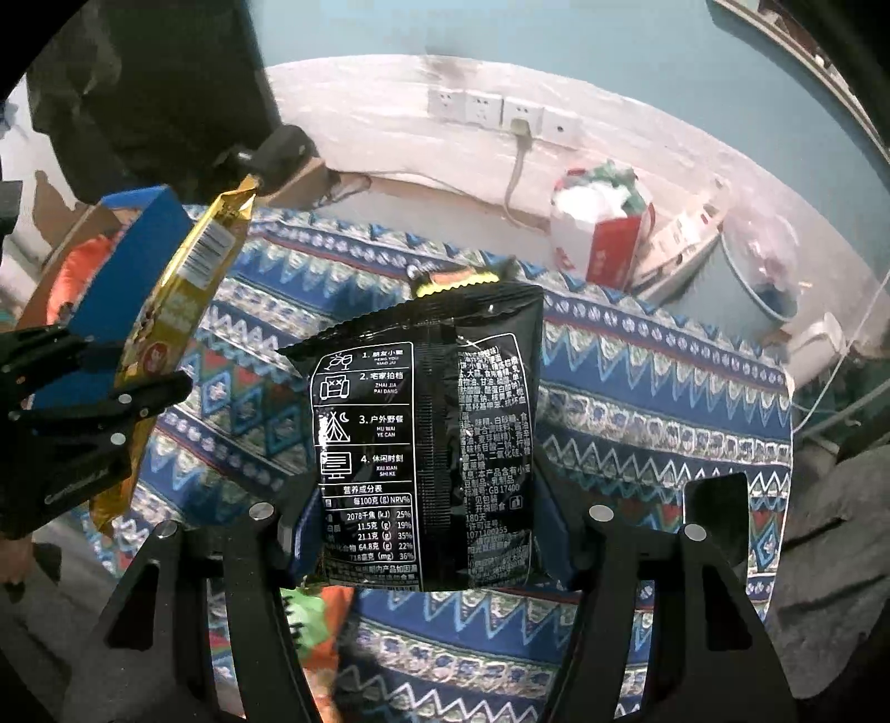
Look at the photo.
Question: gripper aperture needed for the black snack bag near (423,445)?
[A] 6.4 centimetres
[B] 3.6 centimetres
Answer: A

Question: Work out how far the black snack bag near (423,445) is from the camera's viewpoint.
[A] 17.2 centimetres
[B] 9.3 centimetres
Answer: B

